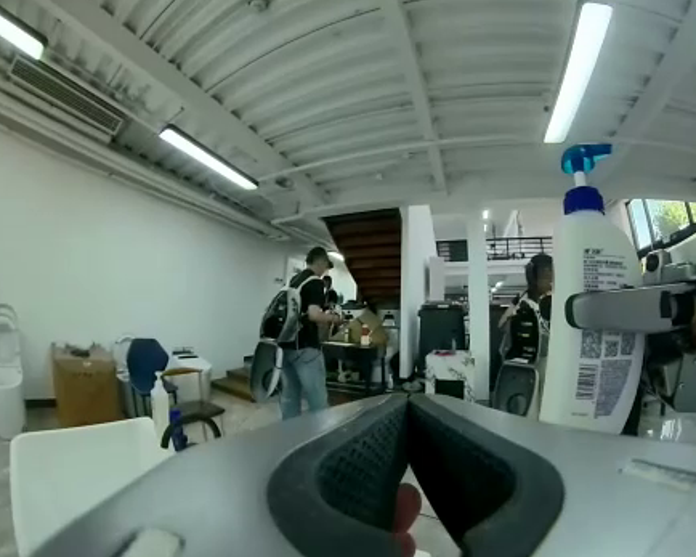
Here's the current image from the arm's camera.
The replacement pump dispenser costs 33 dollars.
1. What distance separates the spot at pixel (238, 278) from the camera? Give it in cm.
412
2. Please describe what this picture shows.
The picture shows a wide-angle view of a white-walled indoor workspace with a dark gripper in the foreground, a large white pump bottle on the right, and people wearing backpacks standing further back.
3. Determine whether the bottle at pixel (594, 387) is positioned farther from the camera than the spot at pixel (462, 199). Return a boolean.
False
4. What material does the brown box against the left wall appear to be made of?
It appears to be made of cardboard.
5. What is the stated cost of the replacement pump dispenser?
The stated cost is 33 dollars.
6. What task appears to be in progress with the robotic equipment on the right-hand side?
Gripping or holding a pump bottle.
